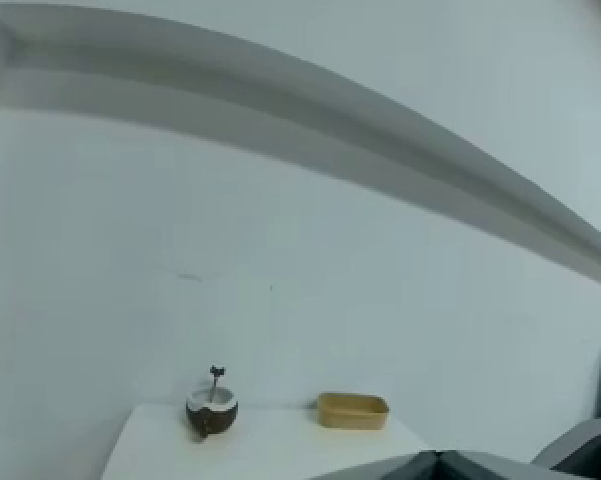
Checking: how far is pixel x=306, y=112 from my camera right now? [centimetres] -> Somewhere near 77.2 centimetres.
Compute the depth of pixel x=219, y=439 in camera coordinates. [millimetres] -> Somewhere near 540 millimetres.
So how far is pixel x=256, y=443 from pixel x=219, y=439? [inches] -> Close to 2.9 inches.
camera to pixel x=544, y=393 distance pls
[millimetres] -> 915 millimetres or so.
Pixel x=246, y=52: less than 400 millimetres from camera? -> nope
